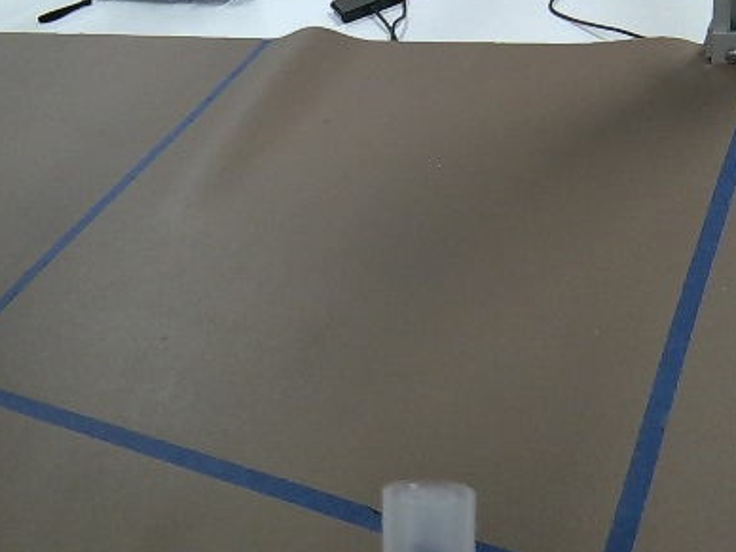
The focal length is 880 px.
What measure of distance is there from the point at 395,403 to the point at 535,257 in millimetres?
118

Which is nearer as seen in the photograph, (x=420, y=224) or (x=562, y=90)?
(x=420, y=224)

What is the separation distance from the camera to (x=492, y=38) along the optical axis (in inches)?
35.11

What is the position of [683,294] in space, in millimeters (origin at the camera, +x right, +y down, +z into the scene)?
(154, 9, 431)

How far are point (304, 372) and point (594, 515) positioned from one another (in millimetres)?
163

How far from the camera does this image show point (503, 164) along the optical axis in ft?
1.78

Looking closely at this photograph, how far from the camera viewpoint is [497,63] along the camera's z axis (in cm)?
63.6

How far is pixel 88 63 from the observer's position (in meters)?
0.81

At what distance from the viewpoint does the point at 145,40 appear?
2.681 feet

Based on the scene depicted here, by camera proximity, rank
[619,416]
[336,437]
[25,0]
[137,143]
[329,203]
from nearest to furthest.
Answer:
[619,416]
[336,437]
[329,203]
[137,143]
[25,0]

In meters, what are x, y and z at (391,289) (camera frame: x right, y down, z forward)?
(0.013, 0.007, 0.481)

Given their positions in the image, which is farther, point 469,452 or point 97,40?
point 97,40

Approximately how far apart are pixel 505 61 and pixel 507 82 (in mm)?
30

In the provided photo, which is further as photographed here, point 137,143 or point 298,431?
point 137,143

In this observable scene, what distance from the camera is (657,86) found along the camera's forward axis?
1.864 ft

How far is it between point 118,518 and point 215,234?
0.682ft

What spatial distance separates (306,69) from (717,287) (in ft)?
1.26

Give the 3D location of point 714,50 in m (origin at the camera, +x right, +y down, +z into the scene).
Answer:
(0.220, -0.144, 0.559)

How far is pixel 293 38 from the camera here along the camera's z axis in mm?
740

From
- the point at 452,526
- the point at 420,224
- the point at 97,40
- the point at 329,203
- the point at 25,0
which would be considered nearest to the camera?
the point at 452,526

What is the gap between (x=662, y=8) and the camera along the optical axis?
859 mm

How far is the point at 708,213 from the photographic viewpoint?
469 millimetres
